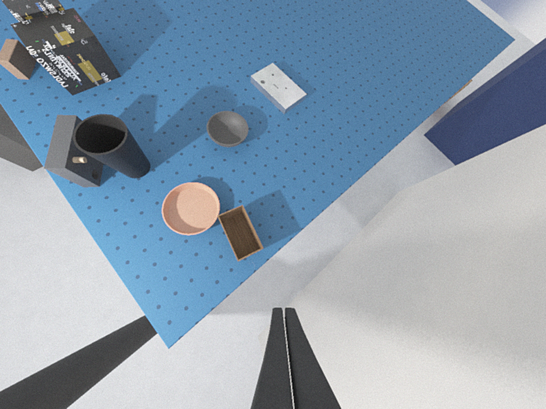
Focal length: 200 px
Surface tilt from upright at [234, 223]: 90°
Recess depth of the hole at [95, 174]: 9 millimeters
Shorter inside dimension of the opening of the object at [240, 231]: 44 millimeters
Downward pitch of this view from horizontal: 71°
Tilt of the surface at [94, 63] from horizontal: 90°
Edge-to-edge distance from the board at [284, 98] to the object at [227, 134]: 101 millimeters
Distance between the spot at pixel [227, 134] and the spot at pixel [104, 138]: 215 millimeters
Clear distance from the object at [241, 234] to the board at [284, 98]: 262 millimeters
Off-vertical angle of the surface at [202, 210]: 90°
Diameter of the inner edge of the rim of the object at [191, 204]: 97 millimeters
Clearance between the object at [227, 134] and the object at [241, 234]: 133 millimeters
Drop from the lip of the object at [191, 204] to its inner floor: 15 millimeters
